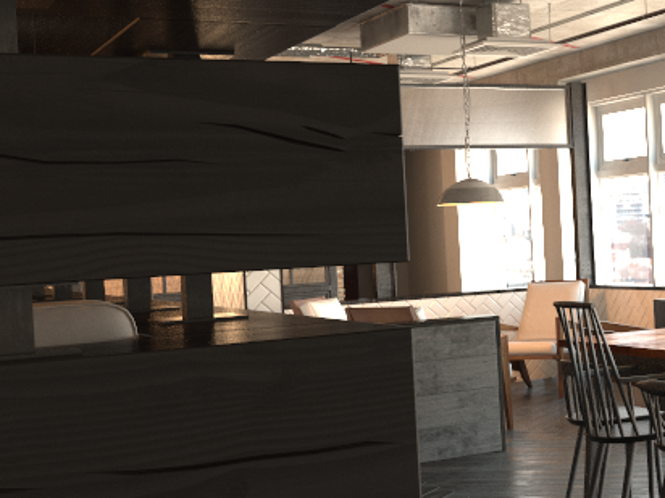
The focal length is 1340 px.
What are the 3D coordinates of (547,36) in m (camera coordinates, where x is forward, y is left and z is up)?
(12.37, -1.86, 1.94)

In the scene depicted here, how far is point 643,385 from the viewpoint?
5.22 meters

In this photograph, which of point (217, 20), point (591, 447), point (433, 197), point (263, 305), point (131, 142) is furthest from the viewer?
point (433, 197)

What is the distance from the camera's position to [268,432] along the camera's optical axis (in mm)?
2004

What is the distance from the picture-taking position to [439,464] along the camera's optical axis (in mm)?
8092

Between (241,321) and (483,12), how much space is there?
8211 millimetres

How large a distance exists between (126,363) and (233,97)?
38 cm

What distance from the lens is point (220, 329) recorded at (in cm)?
234

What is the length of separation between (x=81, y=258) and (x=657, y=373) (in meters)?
4.28

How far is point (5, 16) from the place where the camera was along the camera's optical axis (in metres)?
2.04

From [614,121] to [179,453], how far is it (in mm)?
12298

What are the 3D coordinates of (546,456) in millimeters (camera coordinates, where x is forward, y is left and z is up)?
(7966, -1198, -1222)

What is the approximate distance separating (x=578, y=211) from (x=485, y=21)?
10.7 ft

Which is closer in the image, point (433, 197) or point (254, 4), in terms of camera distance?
point (254, 4)

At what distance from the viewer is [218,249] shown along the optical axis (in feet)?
6.52

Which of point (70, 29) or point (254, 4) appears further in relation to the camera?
point (70, 29)

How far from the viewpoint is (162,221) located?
197 cm

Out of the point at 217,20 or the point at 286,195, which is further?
the point at 217,20

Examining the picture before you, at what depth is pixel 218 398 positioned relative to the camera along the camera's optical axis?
1.98 m

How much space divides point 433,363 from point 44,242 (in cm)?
642

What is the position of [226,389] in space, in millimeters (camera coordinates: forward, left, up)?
(1989, 129, -190)

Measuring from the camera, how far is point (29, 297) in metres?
2.05

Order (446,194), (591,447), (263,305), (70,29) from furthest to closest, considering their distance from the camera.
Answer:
(446,194), (263,305), (591,447), (70,29)
